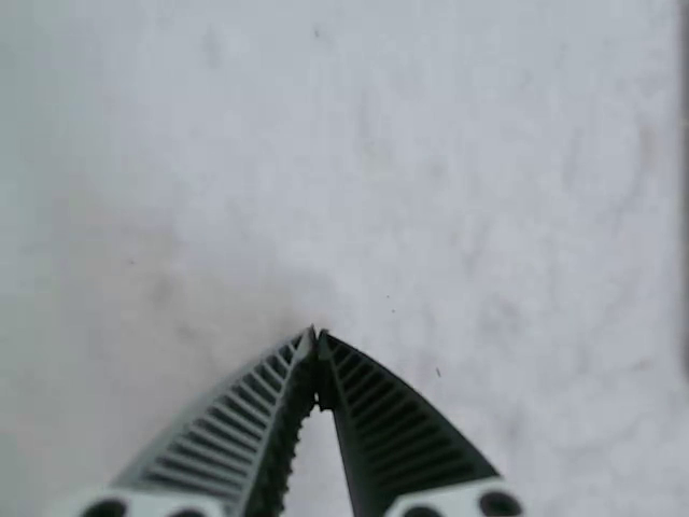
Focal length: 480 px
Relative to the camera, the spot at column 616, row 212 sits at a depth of 13.0 centimeters.
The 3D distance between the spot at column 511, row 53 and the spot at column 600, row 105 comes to 2.7 centimeters.
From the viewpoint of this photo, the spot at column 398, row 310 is 13.3 centimeters away.
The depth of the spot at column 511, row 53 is 13.0 centimeters.
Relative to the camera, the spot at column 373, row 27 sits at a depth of 13.0 centimeters.
